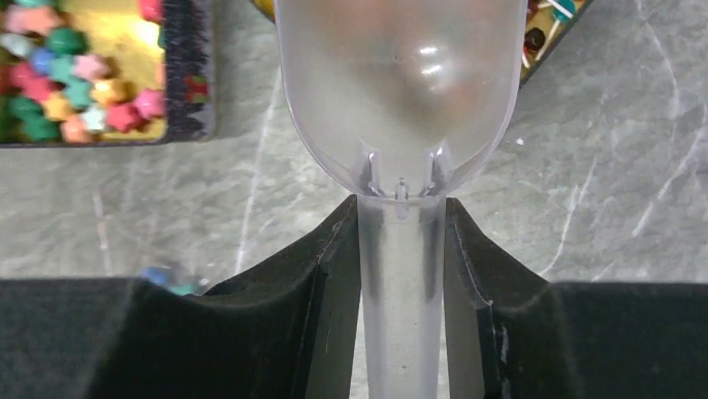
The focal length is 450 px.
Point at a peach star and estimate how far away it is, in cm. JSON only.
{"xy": [43, 21], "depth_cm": 34.3}
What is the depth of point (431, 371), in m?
0.132
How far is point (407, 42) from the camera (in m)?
0.103
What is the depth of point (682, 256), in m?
0.296
